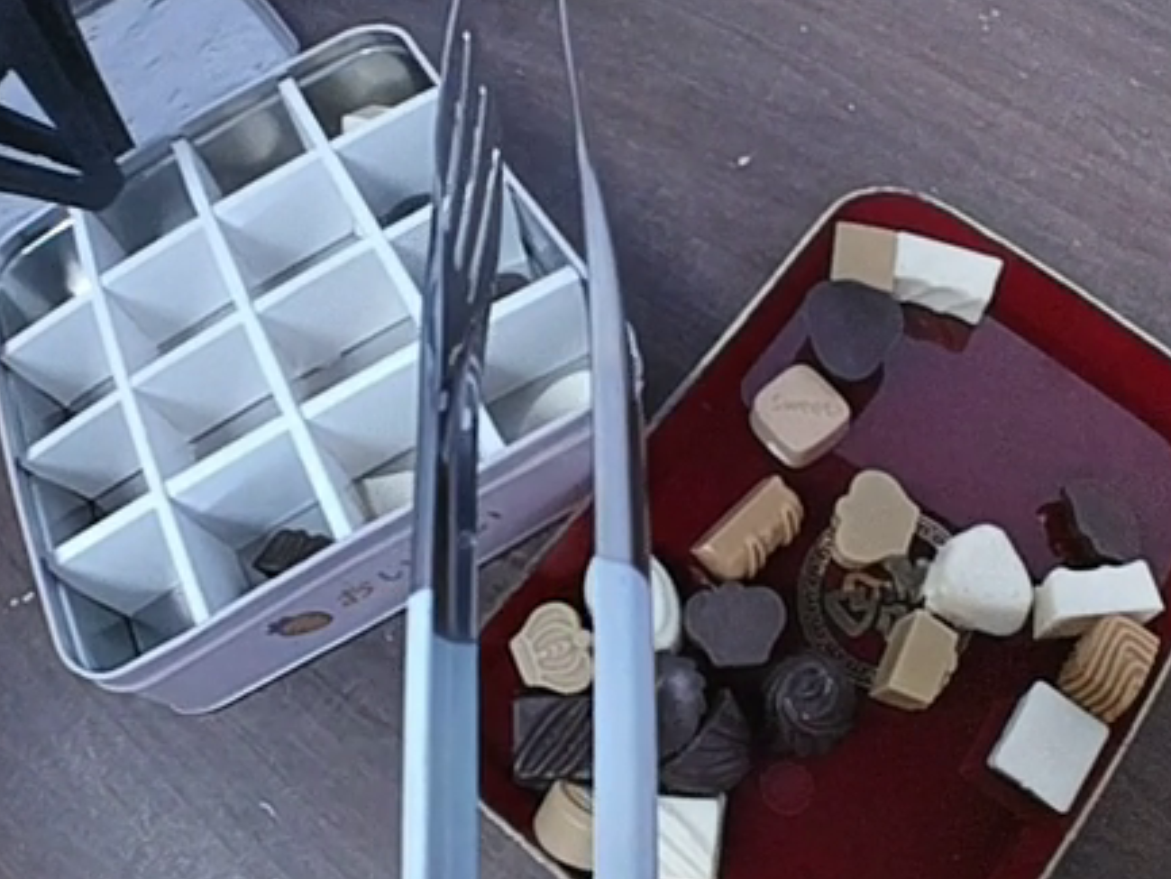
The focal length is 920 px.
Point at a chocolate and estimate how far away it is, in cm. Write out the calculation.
Position in the image: (734, 623)
Opposite edges: (685, 626), (782, 626)
Apparent size = 782 - 685 = 97 px
Actual size ≈ 2.7 cm
Distance from the camera = focal length * actual size / apparent size = 920 * 2.7 / 97 = 25.6 cm
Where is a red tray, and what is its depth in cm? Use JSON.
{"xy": [885, 861], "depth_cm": 22.3}
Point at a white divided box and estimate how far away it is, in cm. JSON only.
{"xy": [206, 342], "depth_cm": 26.7}
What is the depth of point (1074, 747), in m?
0.208
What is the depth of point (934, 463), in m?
0.264
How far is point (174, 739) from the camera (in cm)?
27.2
